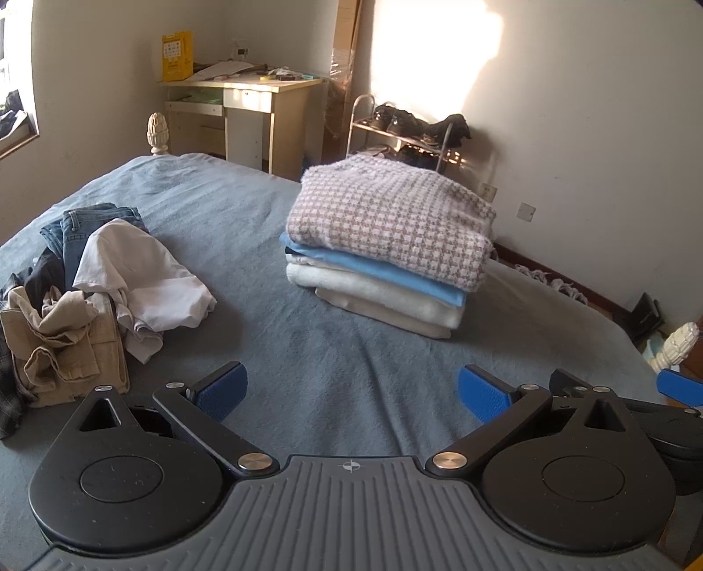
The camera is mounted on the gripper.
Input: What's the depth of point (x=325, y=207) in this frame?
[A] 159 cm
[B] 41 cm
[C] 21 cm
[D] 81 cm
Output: [B] 41 cm
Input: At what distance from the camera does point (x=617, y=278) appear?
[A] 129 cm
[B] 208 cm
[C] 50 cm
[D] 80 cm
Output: [A] 129 cm
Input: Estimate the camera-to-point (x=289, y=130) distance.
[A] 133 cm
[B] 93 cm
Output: [A] 133 cm
